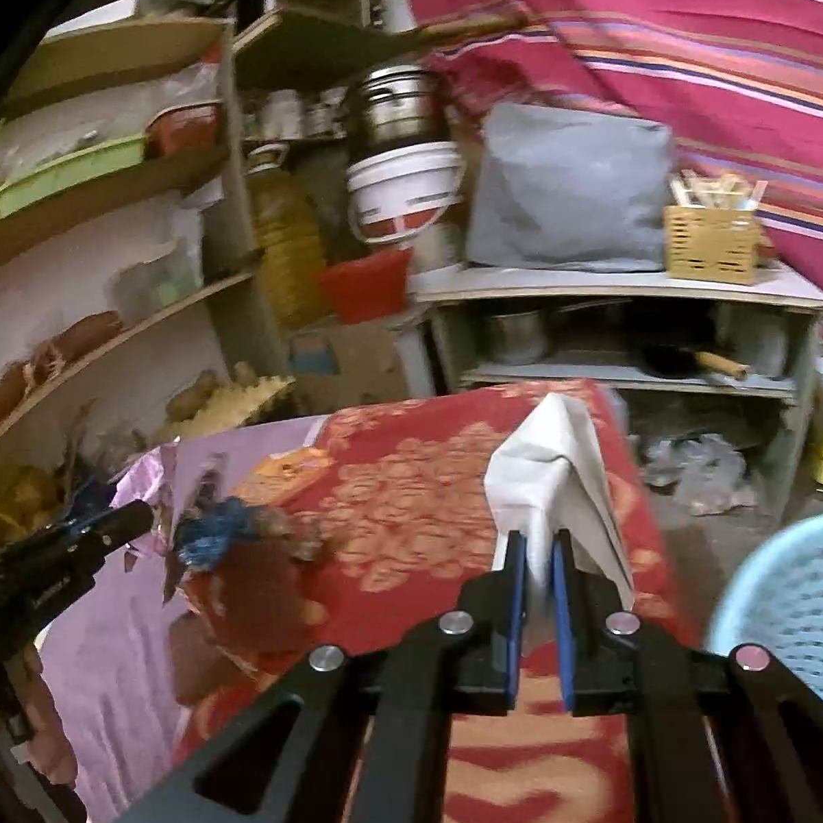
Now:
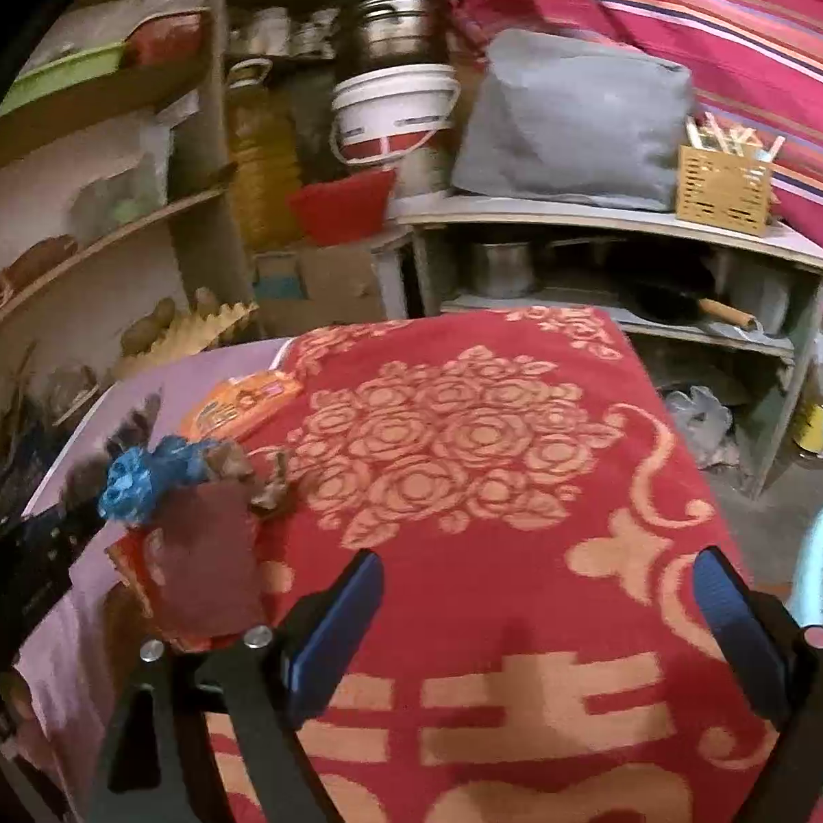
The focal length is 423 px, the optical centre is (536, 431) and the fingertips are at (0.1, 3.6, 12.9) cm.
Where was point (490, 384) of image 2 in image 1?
[487, 457]
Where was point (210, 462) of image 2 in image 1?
[259, 524]
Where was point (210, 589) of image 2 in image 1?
[261, 619]
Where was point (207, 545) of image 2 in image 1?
[258, 587]
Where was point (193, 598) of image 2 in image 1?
[248, 626]
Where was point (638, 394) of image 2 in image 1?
[608, 459]
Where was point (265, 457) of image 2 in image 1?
[302, 520]
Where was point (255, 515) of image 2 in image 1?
[295, 565]
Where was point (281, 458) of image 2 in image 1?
[316, 521]
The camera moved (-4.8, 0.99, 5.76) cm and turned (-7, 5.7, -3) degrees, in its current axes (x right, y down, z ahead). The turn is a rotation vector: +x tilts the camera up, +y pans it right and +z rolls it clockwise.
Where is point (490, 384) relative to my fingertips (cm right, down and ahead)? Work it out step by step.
In image 1: (487, 457)
Lens distortion: small
Corrected for the turn = (487, 457) rotated by (7, -5.7, 3) degrees = (444, 401)
Shift in x = 444 - 490 = -46 px
Pixels from centre = 444 - 536 = -92 px
Depth = (focal length * move right - pixels from centre * move ahead) / shift = (423 * (-4.8) - (-92) * 5.76) / (-46) = (-2030.4 - (-529.92)) / (-46) = -1500.48 / (-46) = 32.6 cm
Right of the camera = (x - centre x) * depth / focal length = (490 - 536) * 32.6 / 423 = -3.5 cm
Down from the camera = (y - centre y) * depth / focal length = (384 - 431) * 32.6 / 423 = -3.6 cm
Offset = (right, down, depth) - fingertips = (-3.5, -3.6, 32.6) - (0.1, 3.6, 12.9) = (-3.6, -7.2, 19.7) cm
If I closed now, would that point be between the fingertips? no
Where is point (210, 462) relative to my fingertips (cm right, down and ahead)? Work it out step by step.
In image 1: (259, 524)
Lens distortion: too large to triangulate
Depth ~ 18.6 cm
Right of the camera ~ -18.5 cm
Down from the camera ~ 1.8 cm
Offset = (right, down, depth) - fingertips = (-18.5, 1.8, 18.6) - (0.1, 3.6, 12.9) = (-18.6, -1.8, 5.7) cm
If I closed now, would that point be between the fingertips? no
